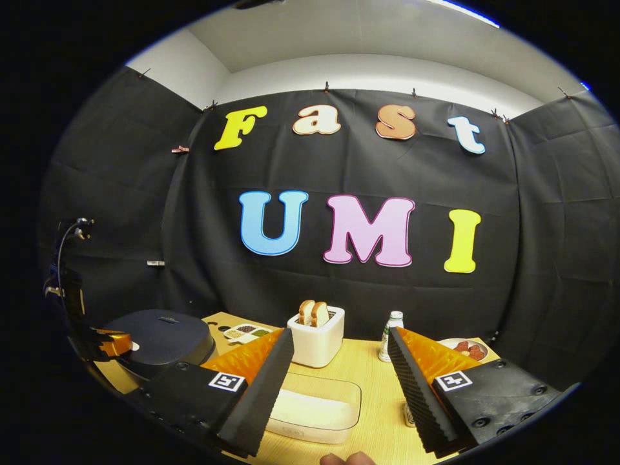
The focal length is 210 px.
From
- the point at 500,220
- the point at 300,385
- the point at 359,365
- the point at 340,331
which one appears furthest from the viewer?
the point at 500,220

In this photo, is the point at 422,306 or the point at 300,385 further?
the point at 422,306

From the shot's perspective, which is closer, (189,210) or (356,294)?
(356,294)

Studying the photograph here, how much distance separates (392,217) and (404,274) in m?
0.276

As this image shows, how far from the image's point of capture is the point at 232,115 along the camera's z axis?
100.6 centimetres

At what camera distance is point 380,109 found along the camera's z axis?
34.90 inches

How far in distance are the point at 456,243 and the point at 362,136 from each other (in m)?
0.722

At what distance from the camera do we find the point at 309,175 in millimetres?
888

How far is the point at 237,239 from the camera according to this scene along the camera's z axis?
89.6 centimetres

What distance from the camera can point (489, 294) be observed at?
0.663 metres

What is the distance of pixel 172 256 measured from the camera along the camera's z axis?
0.921m

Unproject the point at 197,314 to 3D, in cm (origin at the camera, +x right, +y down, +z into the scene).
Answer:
(-59.7, 46.2, 86.6)

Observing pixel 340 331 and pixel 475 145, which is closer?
pixel 340 331

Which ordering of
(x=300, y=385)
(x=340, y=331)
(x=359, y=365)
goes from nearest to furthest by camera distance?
(x=300, y=385) → (x=359, y=365) → (x=340, y=331)

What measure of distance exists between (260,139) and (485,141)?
1265 mm

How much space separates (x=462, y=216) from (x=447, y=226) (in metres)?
0.103

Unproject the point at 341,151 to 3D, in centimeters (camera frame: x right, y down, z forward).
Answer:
(13.6, -42.7, 88.2)

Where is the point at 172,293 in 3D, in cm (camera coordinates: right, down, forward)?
(-76.6, 35.8, 89.0)

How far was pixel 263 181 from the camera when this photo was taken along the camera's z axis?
2.984 feet

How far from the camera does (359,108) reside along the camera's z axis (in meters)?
0.900

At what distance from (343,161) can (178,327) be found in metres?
0.908

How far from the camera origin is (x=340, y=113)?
911 millimetres

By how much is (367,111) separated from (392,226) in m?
0.715
